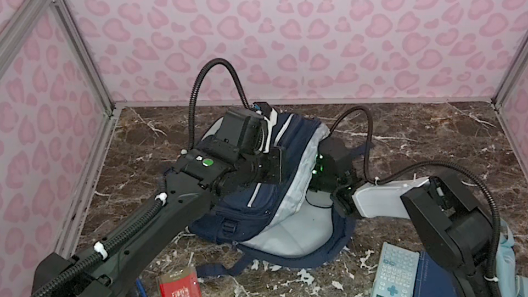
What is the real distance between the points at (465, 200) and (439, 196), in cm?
4.5
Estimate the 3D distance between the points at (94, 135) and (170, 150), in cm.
26.7
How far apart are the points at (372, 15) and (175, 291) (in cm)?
81.0
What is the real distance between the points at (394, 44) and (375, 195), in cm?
54.8
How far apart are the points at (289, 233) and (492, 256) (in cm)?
45.9
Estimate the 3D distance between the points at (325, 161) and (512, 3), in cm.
64.9
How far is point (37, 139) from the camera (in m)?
0.948
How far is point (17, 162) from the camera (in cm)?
87.8
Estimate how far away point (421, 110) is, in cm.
121.1
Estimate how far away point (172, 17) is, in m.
1.051
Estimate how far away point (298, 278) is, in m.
0.897
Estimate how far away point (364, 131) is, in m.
1.161
